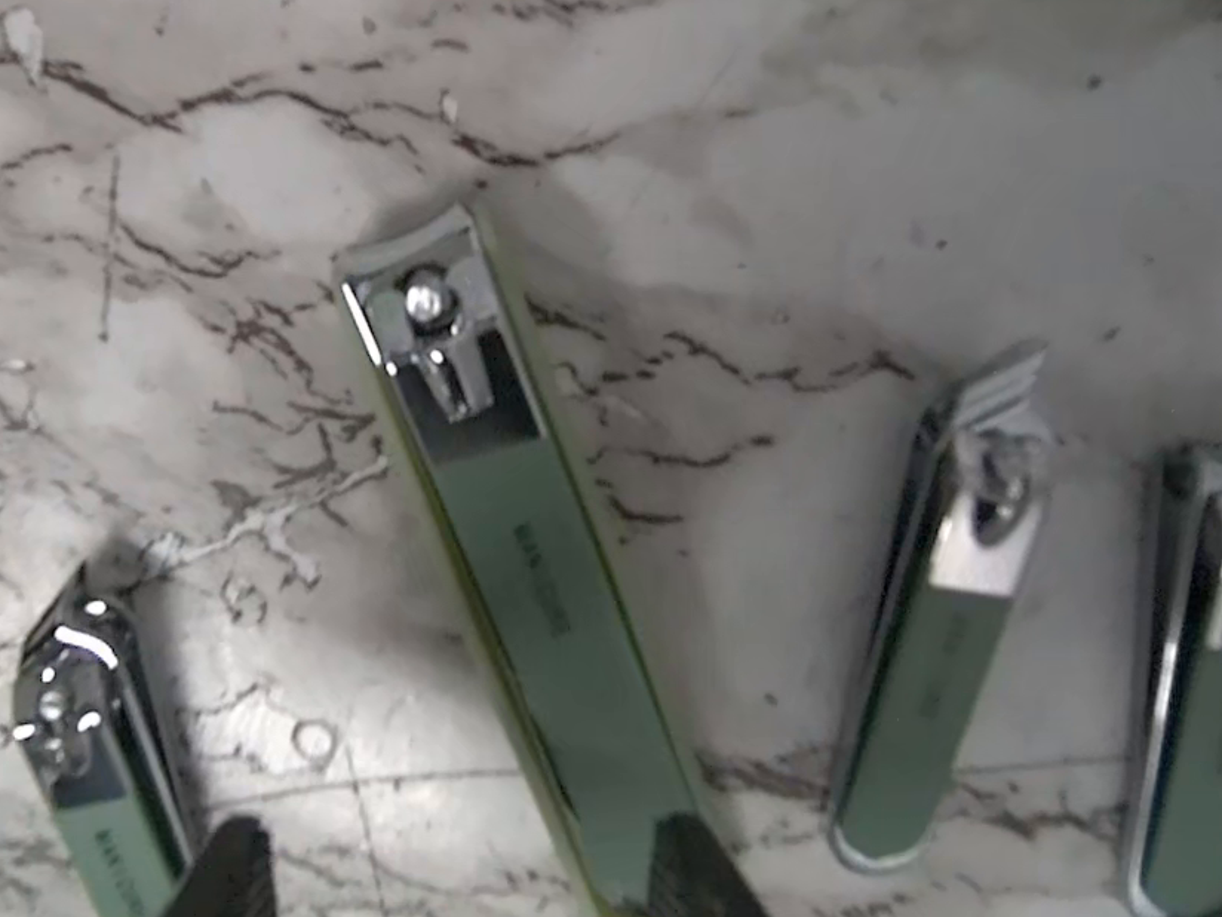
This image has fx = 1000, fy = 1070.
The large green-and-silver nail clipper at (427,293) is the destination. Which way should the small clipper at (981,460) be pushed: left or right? left
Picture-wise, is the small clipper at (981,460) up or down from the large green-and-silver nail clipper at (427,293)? down
